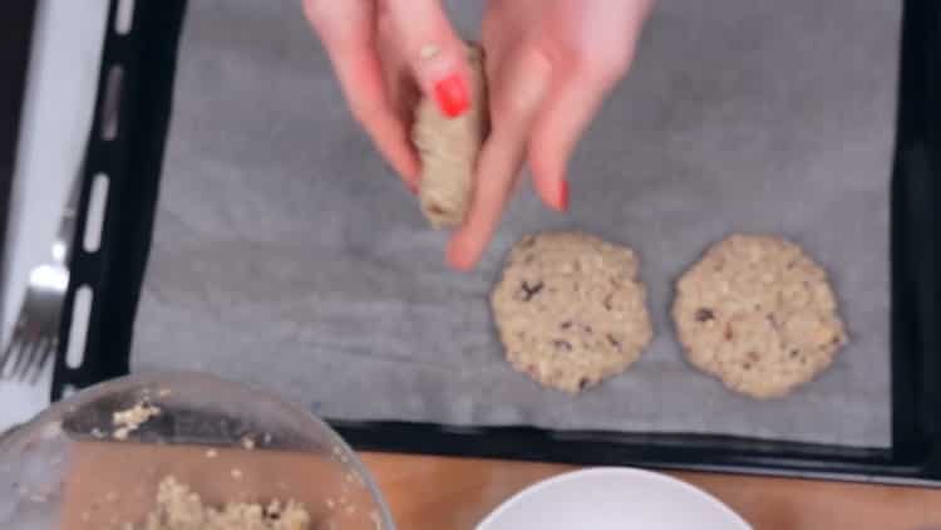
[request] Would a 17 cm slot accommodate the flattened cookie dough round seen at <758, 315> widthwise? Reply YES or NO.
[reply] YES
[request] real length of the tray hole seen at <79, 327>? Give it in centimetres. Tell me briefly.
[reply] I'd guess 3.7 cm.
